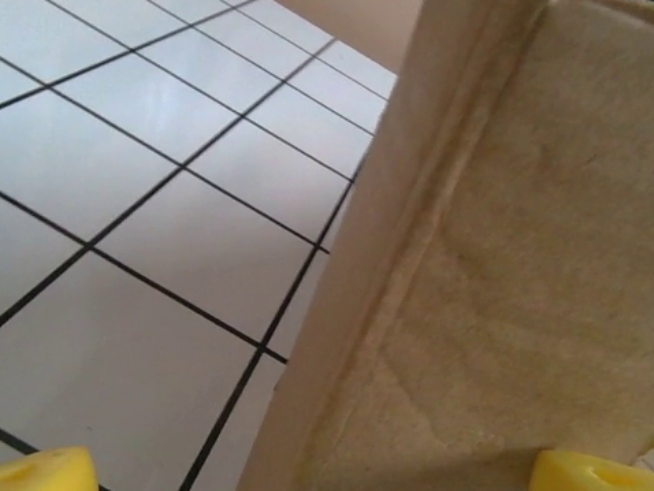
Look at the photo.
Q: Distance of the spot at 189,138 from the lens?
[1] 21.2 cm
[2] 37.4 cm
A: [2]
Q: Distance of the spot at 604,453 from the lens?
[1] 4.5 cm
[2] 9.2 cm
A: [2]
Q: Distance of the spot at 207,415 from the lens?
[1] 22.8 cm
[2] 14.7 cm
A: [1]
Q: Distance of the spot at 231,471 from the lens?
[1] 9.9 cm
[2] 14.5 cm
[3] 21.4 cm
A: [3]
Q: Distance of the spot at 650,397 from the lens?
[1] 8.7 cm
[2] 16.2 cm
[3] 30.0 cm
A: [1]
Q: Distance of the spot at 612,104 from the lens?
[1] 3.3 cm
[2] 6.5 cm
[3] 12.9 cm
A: [2]
